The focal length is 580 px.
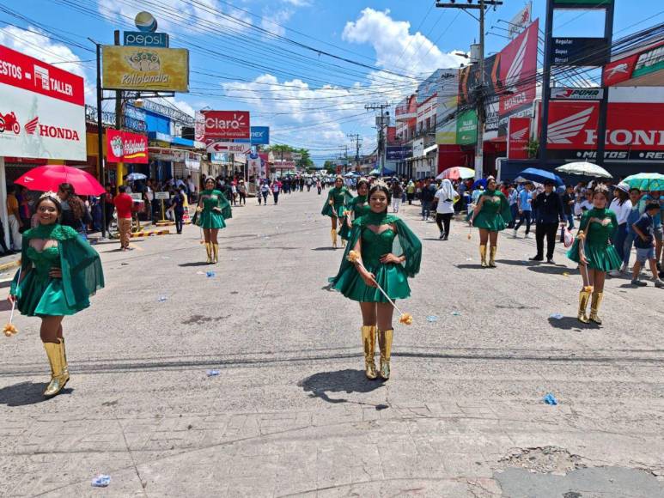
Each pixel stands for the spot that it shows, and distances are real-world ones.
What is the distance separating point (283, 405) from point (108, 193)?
55.1 ft

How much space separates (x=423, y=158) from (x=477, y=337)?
51.6 metres

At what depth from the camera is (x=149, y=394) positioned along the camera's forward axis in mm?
5039

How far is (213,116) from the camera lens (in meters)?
45.2

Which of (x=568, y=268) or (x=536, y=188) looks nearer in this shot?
(x=568, y=268)

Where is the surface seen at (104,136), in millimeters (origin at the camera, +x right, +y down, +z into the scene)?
(-8039, -3959, 20500)

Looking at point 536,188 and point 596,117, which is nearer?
point 536,188

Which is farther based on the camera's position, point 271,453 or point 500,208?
point 500,208

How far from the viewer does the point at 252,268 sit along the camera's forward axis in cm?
1186

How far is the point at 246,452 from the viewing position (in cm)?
393

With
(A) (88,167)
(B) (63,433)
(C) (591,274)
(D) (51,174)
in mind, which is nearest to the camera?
(B) (63,433)

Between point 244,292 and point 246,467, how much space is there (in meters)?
5.73

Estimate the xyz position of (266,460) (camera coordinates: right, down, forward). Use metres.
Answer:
(-0.43, 1.39, 3.82)

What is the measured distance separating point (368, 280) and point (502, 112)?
37730 mm

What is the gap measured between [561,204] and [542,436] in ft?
30.5

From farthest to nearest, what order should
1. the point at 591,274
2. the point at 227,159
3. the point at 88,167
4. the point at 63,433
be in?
the point at 227,159 > the point at 88,167 > the point at 591,274 > the point at 63,433

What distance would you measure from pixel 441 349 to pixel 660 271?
6425 millimetres

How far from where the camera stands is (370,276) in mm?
4961

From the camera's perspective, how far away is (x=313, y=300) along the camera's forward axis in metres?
8.65

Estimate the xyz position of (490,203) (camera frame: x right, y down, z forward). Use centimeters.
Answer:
(317, -91, 1166)

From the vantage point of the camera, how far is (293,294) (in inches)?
356

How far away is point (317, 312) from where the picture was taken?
7.84 m

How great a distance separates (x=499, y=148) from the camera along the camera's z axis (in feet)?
134
